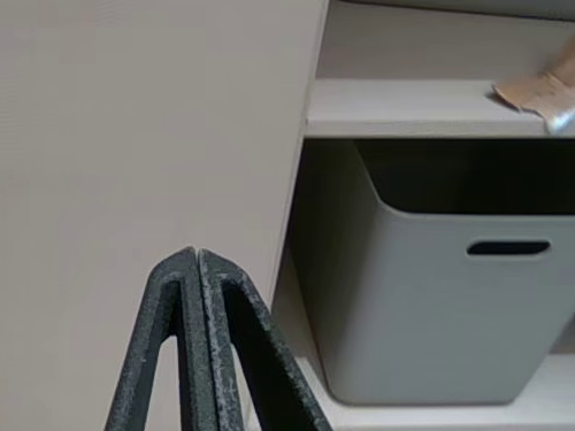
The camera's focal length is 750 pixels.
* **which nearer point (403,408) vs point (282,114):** point (282,114)
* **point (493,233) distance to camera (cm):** 75.3
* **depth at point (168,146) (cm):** 59.6
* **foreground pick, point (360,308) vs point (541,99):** point (541,99)
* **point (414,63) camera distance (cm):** 72.3
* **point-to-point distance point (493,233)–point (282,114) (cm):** 26.4
